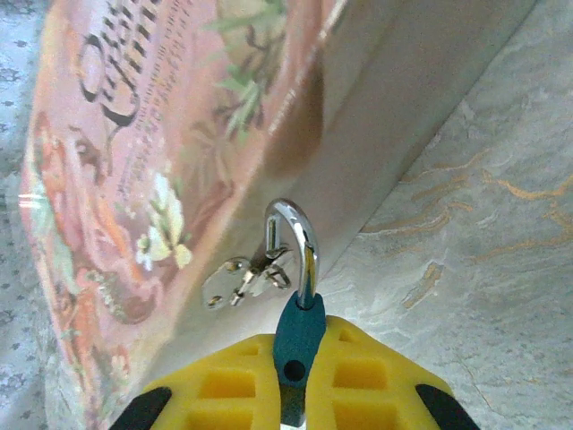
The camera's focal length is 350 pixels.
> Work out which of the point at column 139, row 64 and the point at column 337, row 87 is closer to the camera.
the point at column 337, row 87
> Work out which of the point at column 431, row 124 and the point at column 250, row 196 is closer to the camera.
the point at column 250, row 196
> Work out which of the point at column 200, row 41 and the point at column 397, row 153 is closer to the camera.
the point at column 200, row 41
